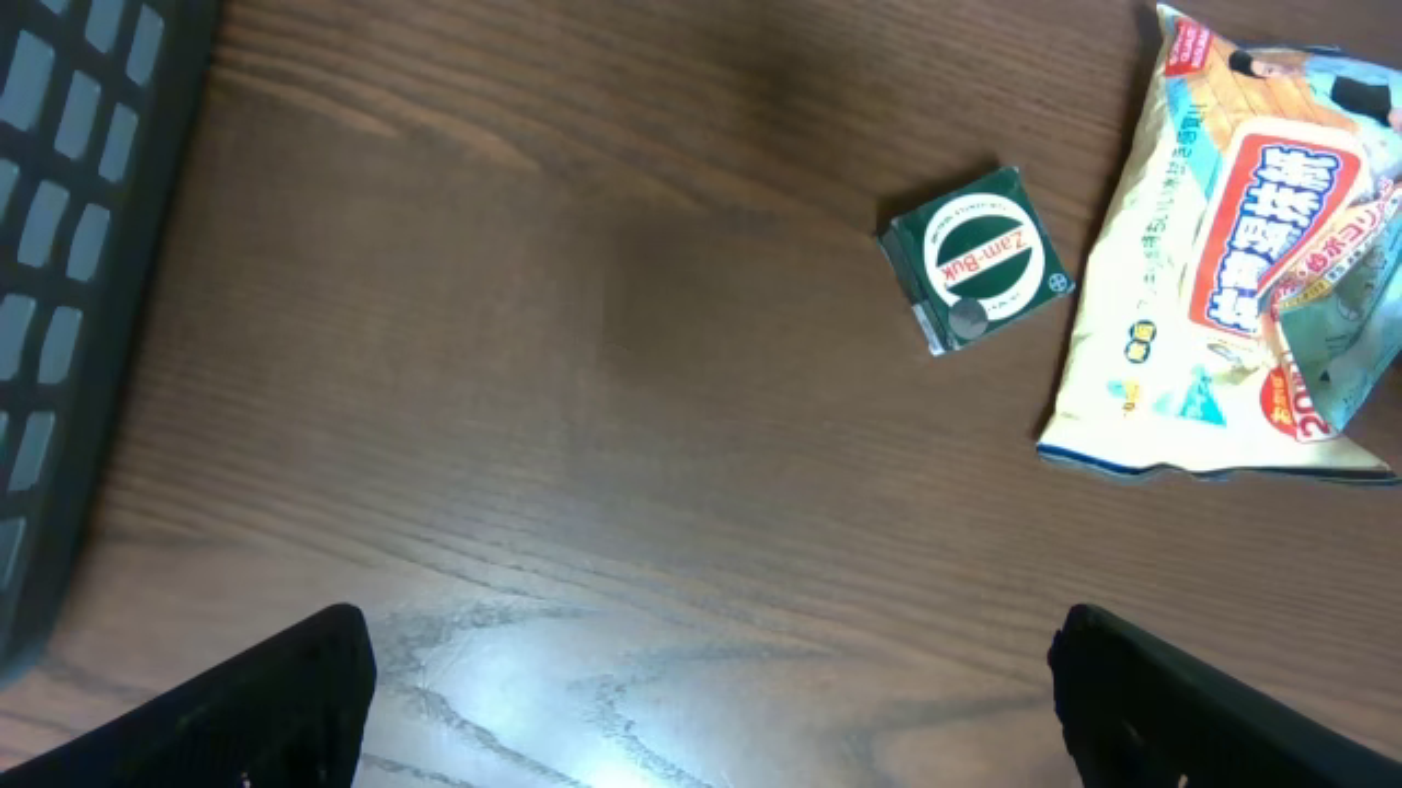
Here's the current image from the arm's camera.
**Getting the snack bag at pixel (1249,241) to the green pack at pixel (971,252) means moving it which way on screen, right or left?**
Left.

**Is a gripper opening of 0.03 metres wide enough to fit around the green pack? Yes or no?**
No.

